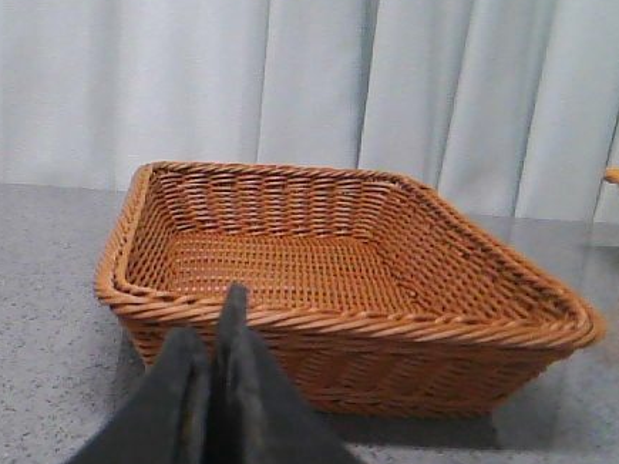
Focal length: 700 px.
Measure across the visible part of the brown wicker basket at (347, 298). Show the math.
True size ≈ 23.9 cm
Edge pixels: (98, 271), (596, 310)
Size in the image = √((596 - 98)² + (310 - 271)²) = 500 px
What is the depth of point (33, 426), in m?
0.33
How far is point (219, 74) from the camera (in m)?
0.76
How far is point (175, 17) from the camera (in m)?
0.74
